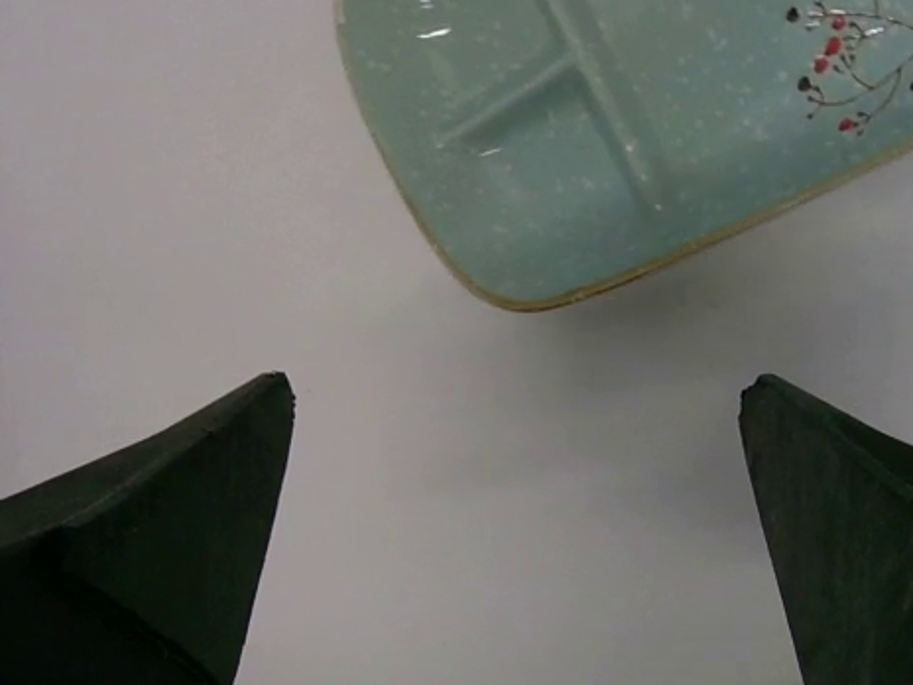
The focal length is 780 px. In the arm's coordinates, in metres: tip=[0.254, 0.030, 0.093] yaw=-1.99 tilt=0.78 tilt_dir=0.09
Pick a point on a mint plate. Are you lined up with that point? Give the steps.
Mint plate: pixel (673, 52)
Spot straight below the gripper: (668, 284)
Offset right in the image ≈ 0.002 m
Offset up in the image ≈ 0.070 m
Image right, in the arm's axes = (cos(yaw), sin(yaw)) = (cos(-1.99), sin(-1.99)) = (-0.407, -0.913)
Image up, in the arm's axes = (-sin(yaw), cos(yaw)) = (0.913, -0.407)
Move = offset right * image right + offset up * image up = 0.002 * (-0.407, -0.913) + 0.070 * (0.913, -0.407) = (0.063, -0.030) m
Goal = tip + move = (0.254, 0.030) + (0.063, -0.030) = (0.317, 0.000) m
Length of the move = sqrt(0.063^2 + (-0.030)^2) = 0.070 m
Lined up (within 0.02 m)? 0.070 >= 0.02, so no
